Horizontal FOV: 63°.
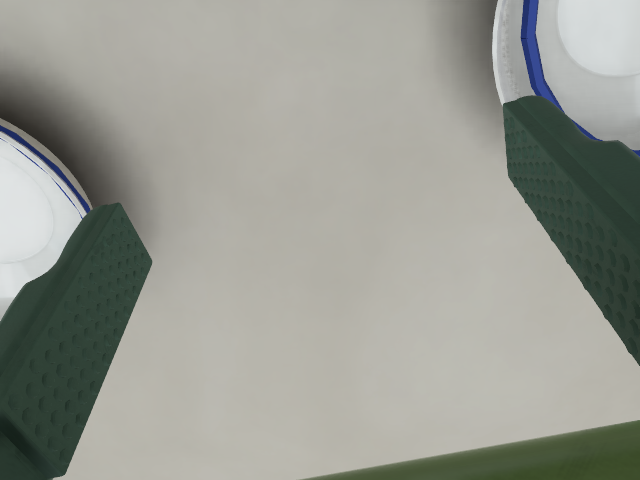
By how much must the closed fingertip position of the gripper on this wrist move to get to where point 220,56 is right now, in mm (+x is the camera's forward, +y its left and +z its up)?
(193, 62, 104)

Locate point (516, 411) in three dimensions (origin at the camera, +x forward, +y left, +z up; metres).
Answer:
(0.541, -0.202, -0.176)

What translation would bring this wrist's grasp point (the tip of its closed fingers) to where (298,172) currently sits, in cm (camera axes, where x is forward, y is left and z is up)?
(23.9, 1.4, 3.5)

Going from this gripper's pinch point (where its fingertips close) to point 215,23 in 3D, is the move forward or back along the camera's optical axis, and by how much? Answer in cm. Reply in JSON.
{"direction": "forward", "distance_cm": 18.1}

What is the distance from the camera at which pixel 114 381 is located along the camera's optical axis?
505 mm

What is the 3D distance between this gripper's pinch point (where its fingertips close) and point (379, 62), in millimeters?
225

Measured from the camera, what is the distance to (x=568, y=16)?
0.322 m

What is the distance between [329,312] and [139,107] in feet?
0.744

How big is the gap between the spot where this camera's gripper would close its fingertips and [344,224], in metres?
0.266

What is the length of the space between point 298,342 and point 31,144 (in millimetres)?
270

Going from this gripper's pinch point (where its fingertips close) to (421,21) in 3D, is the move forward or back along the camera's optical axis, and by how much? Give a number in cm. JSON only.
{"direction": "forward", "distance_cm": 18.3}

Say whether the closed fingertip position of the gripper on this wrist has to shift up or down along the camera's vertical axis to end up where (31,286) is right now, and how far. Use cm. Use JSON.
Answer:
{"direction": "down", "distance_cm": 2.4}

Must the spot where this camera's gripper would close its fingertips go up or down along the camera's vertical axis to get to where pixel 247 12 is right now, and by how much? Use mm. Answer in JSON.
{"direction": "up", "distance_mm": 126}

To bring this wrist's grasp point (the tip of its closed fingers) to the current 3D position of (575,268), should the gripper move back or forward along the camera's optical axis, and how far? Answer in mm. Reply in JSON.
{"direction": "back", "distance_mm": 38}

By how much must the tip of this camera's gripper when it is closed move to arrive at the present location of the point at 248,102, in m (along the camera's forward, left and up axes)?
(0.210, 0.046, 0.079)

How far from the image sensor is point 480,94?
0.355 metres

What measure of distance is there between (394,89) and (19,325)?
294mm

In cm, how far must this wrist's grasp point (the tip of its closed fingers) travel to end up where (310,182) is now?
24.6

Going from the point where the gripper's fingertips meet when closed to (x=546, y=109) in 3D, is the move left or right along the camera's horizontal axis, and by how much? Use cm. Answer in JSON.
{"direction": "right", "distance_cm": 5.5}

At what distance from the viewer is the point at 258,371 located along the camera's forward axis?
50.1 cm
